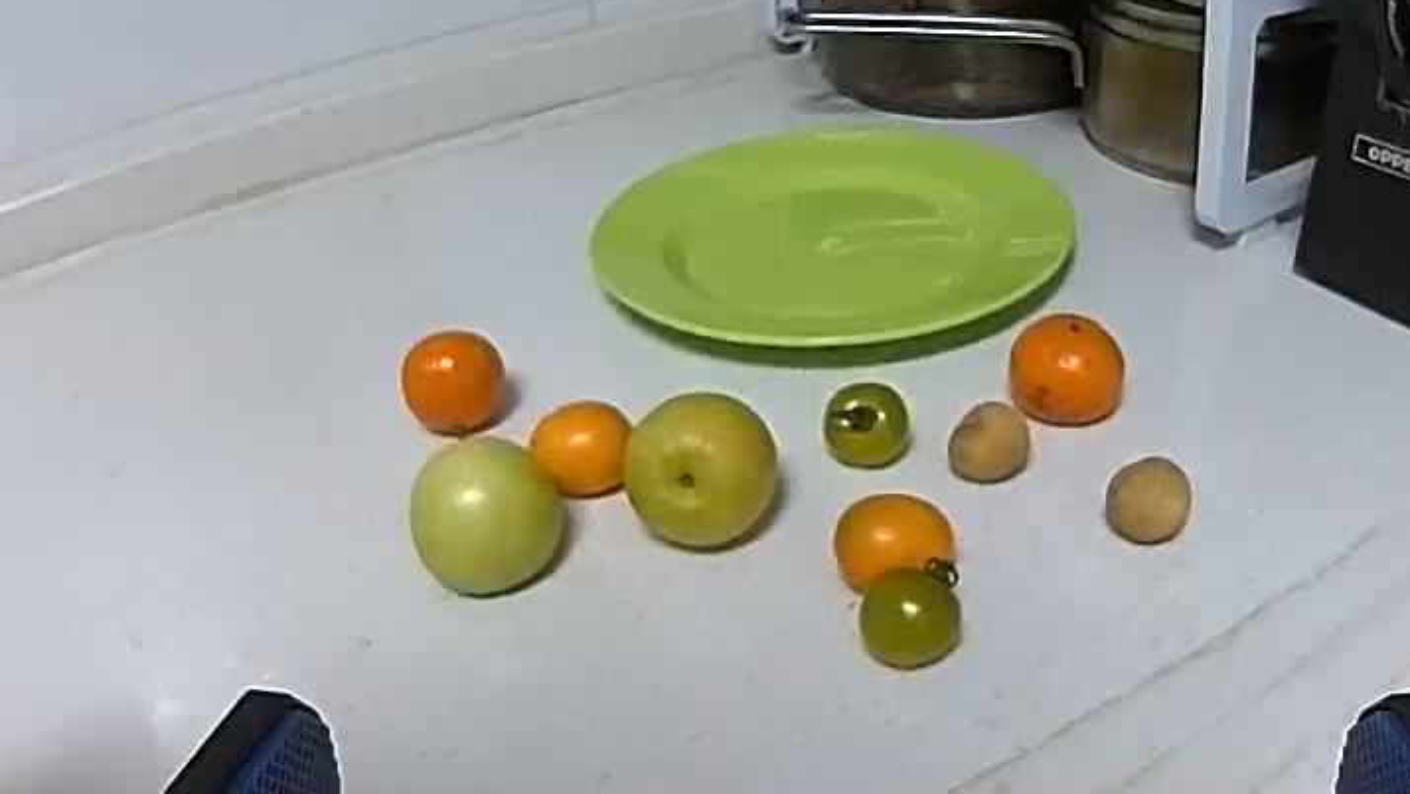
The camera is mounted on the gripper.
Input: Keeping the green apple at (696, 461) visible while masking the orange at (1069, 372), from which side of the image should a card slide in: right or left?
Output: right
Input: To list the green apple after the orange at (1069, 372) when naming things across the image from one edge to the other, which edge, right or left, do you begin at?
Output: right
